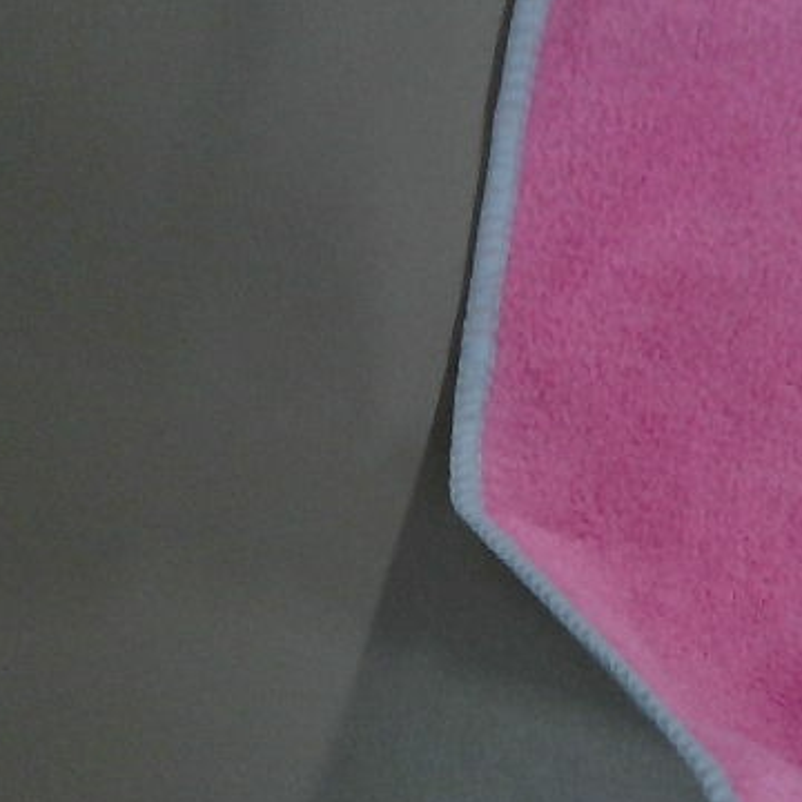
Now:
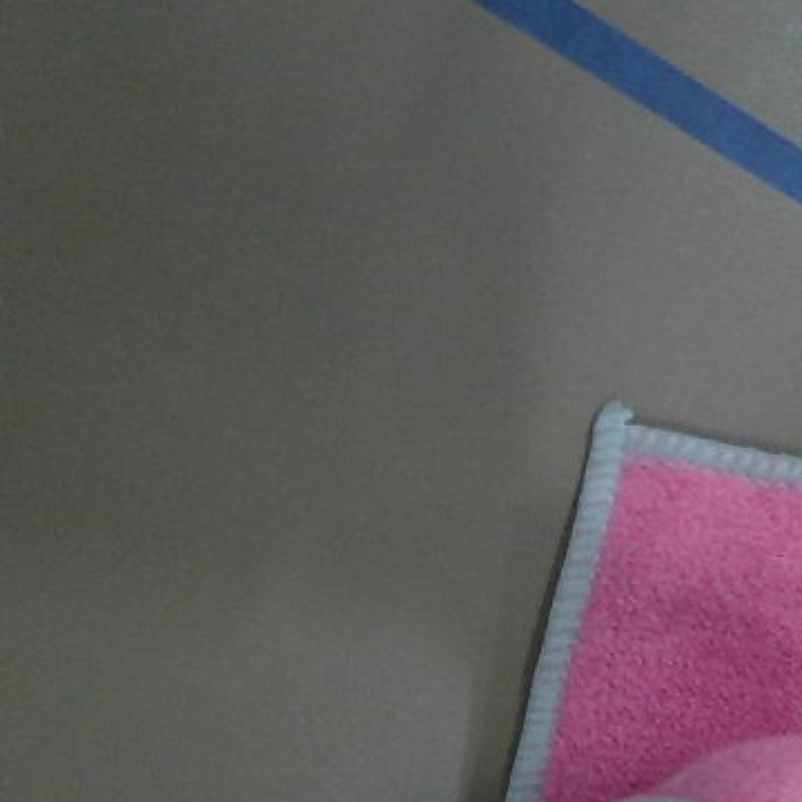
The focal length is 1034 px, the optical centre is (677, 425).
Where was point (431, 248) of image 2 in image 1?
out of view
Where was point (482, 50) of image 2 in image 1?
out of view
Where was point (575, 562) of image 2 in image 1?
out of view
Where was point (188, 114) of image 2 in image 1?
out of view
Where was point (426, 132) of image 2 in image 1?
out of view
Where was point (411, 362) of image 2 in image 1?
out of view
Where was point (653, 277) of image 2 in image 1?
out of view
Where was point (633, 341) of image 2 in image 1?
out of view
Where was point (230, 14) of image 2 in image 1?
out of view
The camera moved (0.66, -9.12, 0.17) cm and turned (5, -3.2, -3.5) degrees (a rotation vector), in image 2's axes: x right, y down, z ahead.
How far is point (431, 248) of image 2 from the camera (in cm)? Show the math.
Same point in image 1: out of view, so can't triangulate
Depth by eye ≈ 18.8 cm
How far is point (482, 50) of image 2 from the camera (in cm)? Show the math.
Same point in image 1: out of view, so can't triangulate
Depth by eye ≈ 18.9 cm
